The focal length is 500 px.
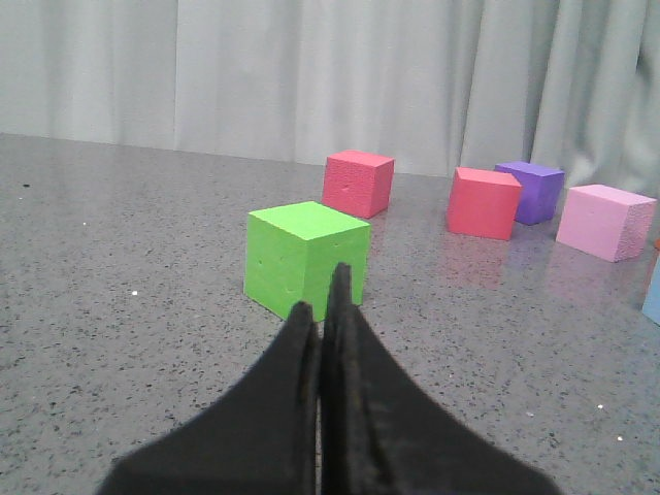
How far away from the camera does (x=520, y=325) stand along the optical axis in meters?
0.357

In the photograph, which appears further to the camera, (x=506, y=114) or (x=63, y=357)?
(x=506, y=114)

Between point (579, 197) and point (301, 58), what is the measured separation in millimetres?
427

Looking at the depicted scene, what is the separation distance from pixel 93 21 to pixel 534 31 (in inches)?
24.72

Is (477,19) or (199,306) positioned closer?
(199,306)

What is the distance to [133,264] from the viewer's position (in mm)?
388

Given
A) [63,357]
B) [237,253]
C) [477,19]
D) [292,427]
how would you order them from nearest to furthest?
[292,427]
[63,357]
[237,253]
[477,19]

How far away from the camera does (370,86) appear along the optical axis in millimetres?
751

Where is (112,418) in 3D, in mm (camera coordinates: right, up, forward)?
(-100, -88, 233)

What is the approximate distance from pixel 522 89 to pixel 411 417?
76.5 cm

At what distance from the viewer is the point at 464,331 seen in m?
0.340

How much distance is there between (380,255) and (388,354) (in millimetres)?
361

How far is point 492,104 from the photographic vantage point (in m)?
0.752

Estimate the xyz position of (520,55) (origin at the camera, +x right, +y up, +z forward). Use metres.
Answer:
(0.272, 0.244, 0.732)

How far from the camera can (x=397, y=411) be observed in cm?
7.4

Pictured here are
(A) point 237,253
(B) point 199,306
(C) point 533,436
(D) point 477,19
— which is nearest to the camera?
(C) point 533,436

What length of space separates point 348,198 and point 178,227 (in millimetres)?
184

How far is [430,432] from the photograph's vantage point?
0.069m

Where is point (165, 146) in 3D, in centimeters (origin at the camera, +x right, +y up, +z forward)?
(-25.4, 11.9, 78.1)

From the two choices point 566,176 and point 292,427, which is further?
point 566,176

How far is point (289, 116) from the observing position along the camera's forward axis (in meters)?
0.767

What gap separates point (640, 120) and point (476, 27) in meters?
0.299

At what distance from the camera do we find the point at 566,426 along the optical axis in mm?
260
